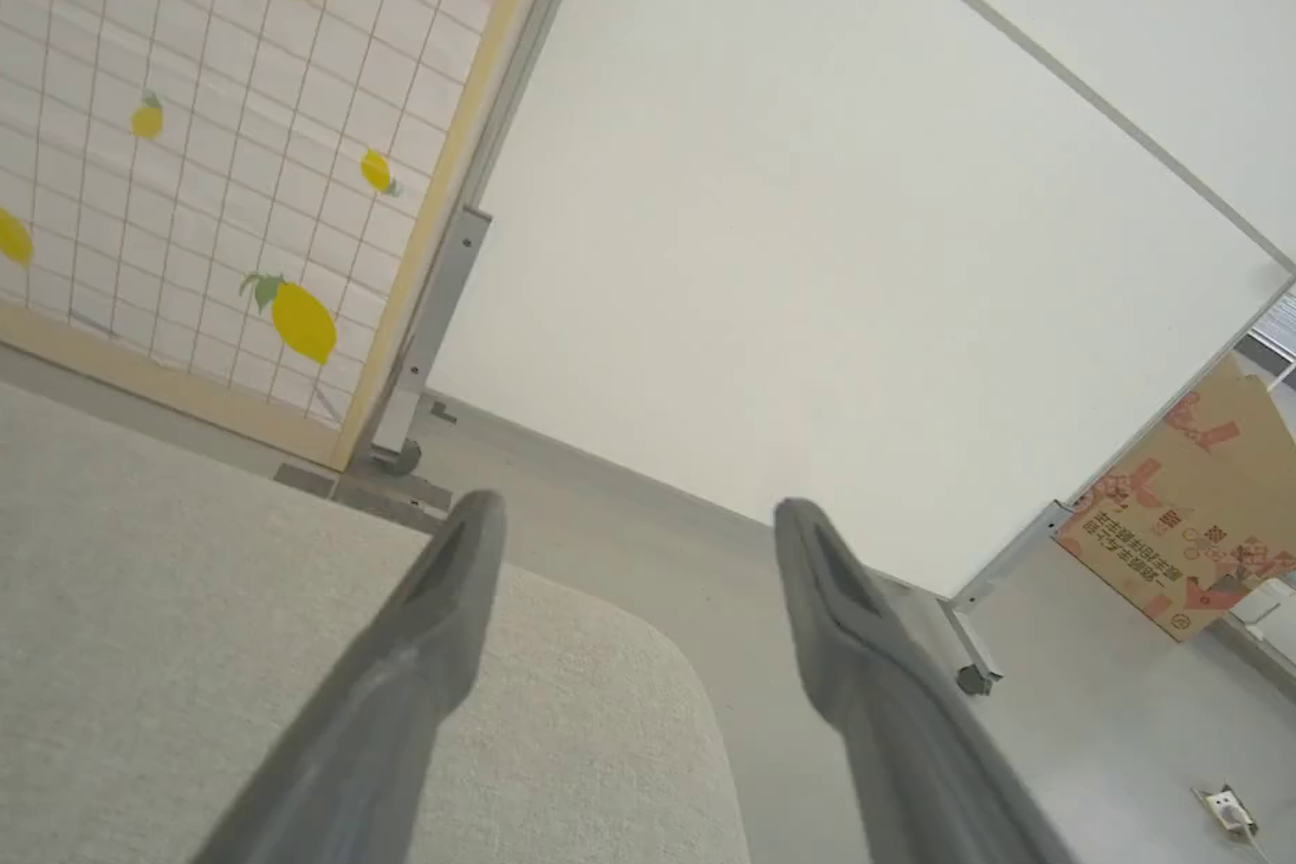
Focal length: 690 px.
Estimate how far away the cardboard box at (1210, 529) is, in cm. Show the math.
Actual span ≈ 60.6 cm
Endpoints: (1134, 604), (1295, 446)
Span in pixels = √((1295 − 1134)² + (604 − 446)²) = 226 px
Distance = focal length × actual span ÷ span in pixels = 690 × 60.6 ÷ 226 = 185.0 cm
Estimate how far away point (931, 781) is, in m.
0.064
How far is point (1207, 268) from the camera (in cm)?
100.7
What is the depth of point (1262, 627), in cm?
227.7
